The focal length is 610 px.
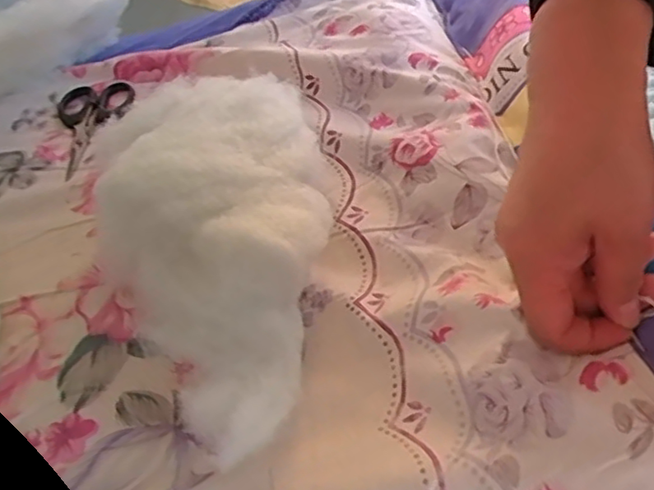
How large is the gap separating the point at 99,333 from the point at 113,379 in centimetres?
4.0

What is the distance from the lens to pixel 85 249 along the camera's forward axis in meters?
0.42

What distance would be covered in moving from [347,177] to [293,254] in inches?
4.92

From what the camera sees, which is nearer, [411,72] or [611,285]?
[611,285]

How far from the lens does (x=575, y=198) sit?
0.25m

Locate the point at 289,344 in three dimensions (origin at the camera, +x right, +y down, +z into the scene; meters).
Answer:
(-0.019, 0.051, 0.309)

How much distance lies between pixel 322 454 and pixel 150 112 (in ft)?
0.82

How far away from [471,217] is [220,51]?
0.29 metres

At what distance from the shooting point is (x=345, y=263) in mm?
375

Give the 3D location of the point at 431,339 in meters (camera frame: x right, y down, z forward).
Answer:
(0.054, 0.049, 0.315)

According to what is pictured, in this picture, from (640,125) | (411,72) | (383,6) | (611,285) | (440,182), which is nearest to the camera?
(640,125)

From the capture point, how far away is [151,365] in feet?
1.12

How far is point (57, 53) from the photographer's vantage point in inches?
22.07

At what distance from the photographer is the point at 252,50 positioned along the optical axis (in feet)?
1.69

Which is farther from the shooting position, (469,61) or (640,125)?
(469,61)

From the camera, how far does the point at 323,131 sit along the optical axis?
0.45 meters

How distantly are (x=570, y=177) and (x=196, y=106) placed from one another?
259mm

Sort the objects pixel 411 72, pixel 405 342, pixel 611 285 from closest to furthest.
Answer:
pixel 611 285 → pixel 405 342 → pixel 411 72

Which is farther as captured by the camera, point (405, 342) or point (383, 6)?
point (383, 6)

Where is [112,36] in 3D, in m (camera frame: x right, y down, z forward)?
(-0.221, -0.215, 0.627)

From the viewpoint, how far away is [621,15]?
0.818 feet

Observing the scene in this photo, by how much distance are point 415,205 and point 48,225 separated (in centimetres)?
26.5

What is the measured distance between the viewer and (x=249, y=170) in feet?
1.18
